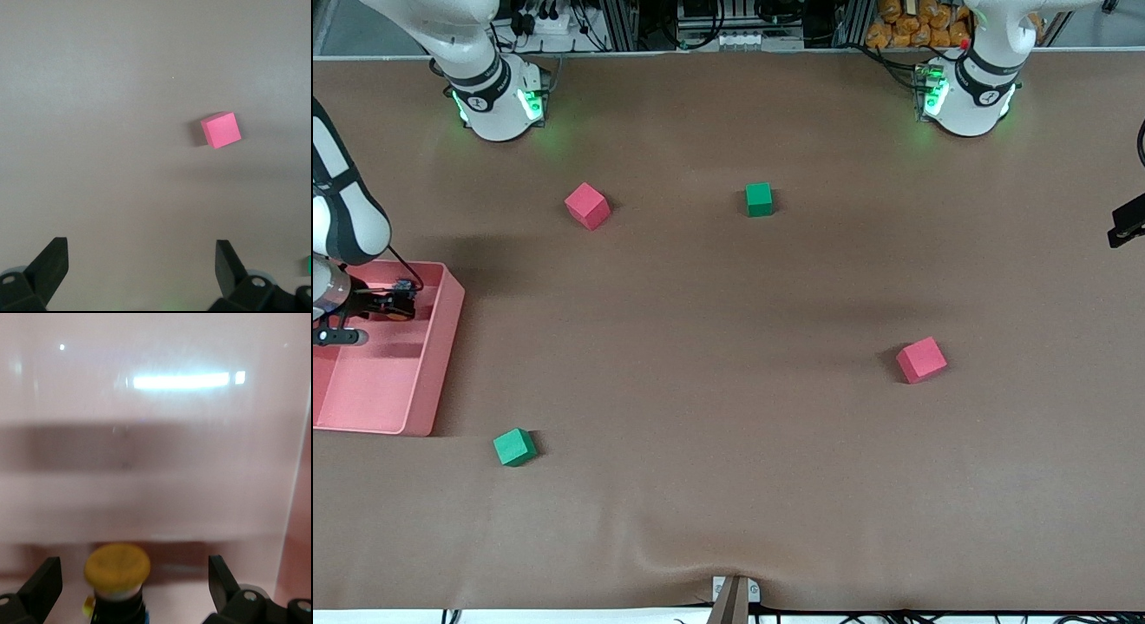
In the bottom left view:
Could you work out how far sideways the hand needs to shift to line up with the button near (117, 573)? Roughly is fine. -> Left by 10 mm.
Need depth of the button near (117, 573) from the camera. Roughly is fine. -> 148 mm.
